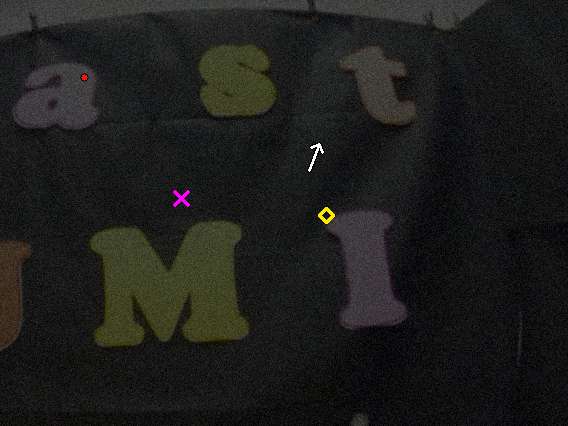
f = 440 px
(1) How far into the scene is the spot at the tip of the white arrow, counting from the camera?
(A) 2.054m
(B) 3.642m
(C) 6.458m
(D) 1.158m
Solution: D
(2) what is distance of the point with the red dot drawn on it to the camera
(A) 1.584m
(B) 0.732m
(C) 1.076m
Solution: C
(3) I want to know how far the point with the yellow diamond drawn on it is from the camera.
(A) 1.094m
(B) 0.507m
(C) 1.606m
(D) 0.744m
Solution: A
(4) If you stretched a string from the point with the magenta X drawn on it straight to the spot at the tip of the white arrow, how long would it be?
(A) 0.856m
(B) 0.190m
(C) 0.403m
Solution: C
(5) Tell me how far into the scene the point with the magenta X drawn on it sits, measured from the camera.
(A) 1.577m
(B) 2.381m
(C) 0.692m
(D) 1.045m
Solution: D
